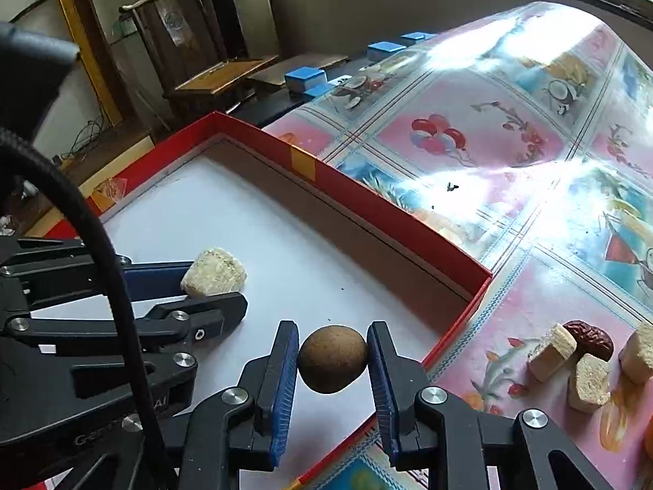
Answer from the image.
(1) Set the gripper width for the small round brown fruit: how wide is it (centimeters)?
Solution: 2.7
(2) The small round brown fruit is how far from the camera (centimeters)?
Solution: 10.8
